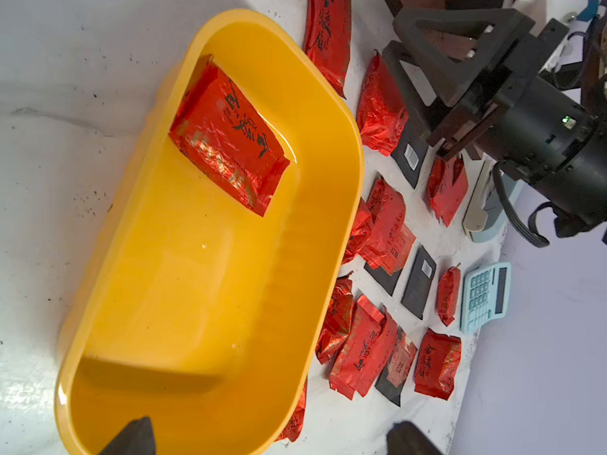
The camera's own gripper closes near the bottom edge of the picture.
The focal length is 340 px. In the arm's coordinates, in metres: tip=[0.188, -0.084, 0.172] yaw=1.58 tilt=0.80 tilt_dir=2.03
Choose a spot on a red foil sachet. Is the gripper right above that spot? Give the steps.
Red foil sachet: pixel (338, 321)
Spot straight below the gripper: (103, 307)
Offset right in the image ≈ 0.202 m
Offset up in the image ≈ -0.051 m
Image right, in the arm's axes = (cos(yaw), sin(yaw)) = (cos(1.58), sin(1.58)) = (-0.009, 1.000)
Image up, in the arm's axes = (-sin(yaw), cos(yaw)) = (-1.000, -0.009)
Move = offset right × image right + offset up × image up = 0.202 × (-0.009, 1.000) + (-0.051) × (-1.000, -0.009) = (0.049, 0.202) m
New position = tip + move = (0.188, -0.084) + (0.049, 0.202) = (0.237, 0.118) m
Length of the move = √(0.049² + 0.202²) = 0.208 m
Lined up (within 0.02 m)? 0.208 ≥ 0.02, so no
